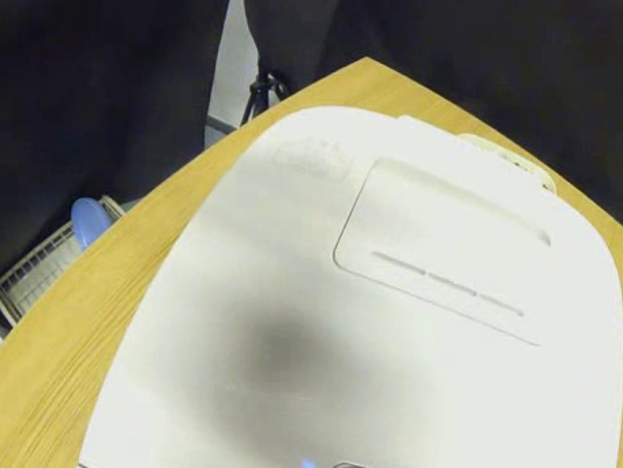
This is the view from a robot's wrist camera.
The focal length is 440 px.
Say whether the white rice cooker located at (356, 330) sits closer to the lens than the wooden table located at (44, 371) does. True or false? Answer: True
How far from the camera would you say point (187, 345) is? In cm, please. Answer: Approximately 14.9 centimeters.
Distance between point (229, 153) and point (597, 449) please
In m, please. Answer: Somewhere around 0.478 meters.
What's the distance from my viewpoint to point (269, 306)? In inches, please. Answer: Roughly 6.6 inches.
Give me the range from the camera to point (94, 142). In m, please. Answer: Point (94, 142) sits about 0.842 meters away.
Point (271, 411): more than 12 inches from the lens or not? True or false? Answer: False
